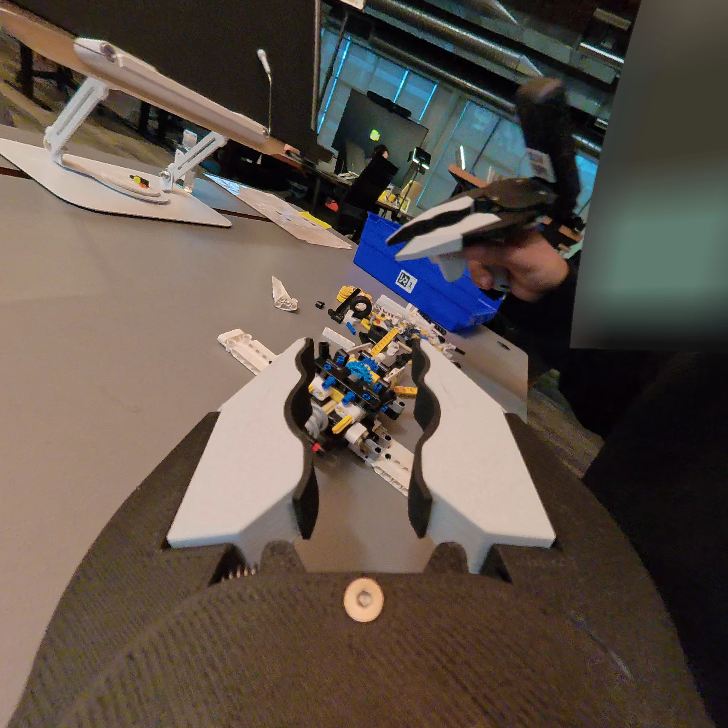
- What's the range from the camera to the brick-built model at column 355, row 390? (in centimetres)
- Approximately 20.7 cm
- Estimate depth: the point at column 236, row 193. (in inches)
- Approximately 28.6 in
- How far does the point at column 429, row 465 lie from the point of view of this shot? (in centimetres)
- Approximately 7.6 cm
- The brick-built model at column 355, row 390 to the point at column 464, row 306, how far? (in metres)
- Approximately 0.452 m
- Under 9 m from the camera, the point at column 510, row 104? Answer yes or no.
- Yes
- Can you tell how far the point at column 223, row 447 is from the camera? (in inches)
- Approximately 3.2 in
